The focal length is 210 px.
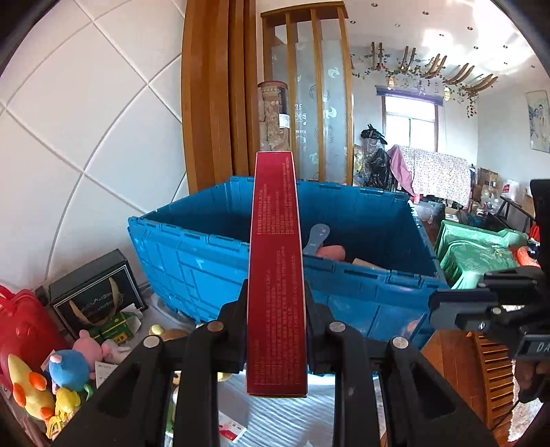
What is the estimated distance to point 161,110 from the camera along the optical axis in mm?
661

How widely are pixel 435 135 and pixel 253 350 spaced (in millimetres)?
4846

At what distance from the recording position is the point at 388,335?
0.200 metres

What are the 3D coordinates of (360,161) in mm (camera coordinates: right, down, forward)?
(1608, -1311, 3534)

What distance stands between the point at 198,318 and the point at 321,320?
0.361 m

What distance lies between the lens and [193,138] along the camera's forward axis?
737 millimetres

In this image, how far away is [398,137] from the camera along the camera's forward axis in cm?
347.3

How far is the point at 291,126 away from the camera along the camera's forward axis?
139.9 centimetres

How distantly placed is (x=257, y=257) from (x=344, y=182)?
152.9cm

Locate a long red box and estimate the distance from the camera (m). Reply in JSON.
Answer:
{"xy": [276, 275], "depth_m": 0.093}

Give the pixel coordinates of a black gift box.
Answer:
[92, 292]

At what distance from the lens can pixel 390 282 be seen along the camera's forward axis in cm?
18.8

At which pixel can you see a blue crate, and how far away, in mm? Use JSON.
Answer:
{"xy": [192, 248], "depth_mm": 292}

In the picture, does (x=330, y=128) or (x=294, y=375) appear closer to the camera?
(x=294, y=375)

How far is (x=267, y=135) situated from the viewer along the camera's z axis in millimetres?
1240

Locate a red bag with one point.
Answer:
(20, 323)

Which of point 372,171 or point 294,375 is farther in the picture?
point 372,171

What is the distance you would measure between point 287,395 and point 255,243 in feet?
0.231

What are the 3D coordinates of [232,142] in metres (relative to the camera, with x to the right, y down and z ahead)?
(-0.198, -0.436, 0.951)

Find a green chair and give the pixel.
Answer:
[474, 254]

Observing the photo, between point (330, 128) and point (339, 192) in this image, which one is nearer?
point (339, 192)

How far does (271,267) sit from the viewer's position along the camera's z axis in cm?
9.5
